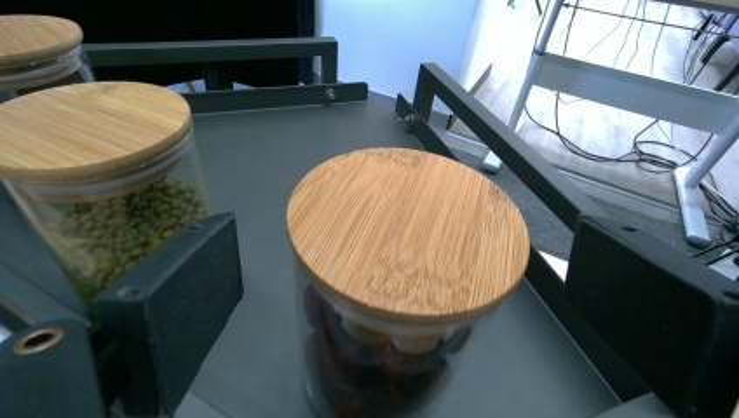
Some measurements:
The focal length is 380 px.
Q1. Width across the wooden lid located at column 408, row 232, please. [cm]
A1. 6.3

